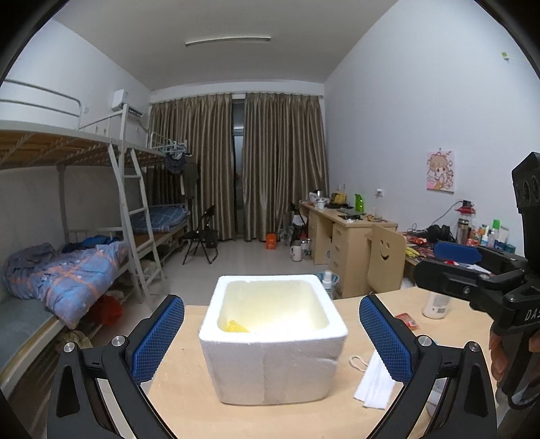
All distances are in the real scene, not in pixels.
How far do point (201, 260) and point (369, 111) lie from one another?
9.529 feet

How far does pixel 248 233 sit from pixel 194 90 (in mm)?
2916

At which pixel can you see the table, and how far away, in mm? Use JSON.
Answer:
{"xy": [182, 398], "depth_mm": 243}

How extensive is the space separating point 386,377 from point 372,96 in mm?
2580

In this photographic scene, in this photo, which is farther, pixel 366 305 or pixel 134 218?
pixel 134 218

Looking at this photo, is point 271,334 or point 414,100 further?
point 414,100

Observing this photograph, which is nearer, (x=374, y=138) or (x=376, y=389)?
(x=376, y=389)

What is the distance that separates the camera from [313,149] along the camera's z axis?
11.181 feet

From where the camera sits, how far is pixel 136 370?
6.0cm

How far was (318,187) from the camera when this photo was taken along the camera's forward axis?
3542mm

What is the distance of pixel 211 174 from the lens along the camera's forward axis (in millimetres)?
3374

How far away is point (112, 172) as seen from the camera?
89.11 inches

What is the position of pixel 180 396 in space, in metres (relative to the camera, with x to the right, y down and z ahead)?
(-0.152, 0.272, 0.247)

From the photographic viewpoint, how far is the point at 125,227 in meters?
1.46

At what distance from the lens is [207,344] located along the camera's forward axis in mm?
205

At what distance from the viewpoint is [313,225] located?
2746mm

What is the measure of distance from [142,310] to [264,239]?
2.44 m

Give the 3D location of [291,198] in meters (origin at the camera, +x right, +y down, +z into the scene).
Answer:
(0.360, -0.644, 3.587)
